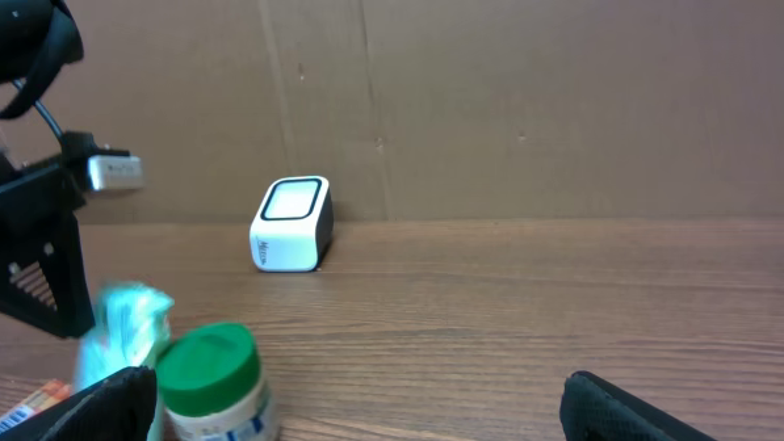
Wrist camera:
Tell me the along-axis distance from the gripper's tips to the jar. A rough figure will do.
About 13 centimeters
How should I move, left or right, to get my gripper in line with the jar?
Left
